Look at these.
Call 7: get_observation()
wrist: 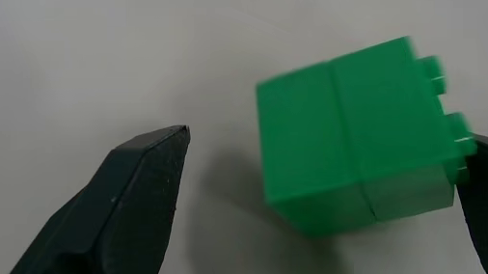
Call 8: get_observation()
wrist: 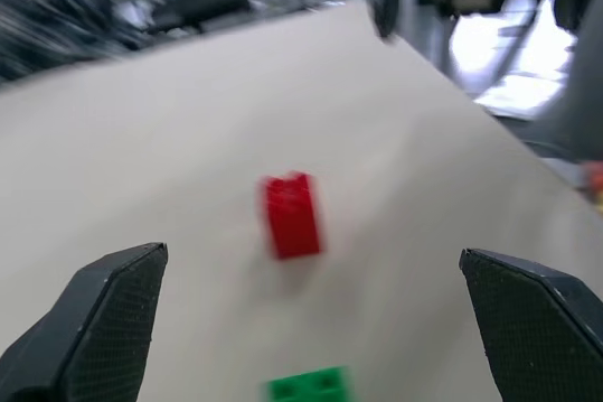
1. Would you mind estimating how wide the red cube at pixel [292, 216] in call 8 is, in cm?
About 2.9 cm across.
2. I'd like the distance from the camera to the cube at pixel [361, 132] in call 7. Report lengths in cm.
About 8.1 cm from the camera.
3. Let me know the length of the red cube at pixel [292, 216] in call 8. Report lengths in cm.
I make the red cube at pixel [292, 216] in call 8 about 5.0 cm.
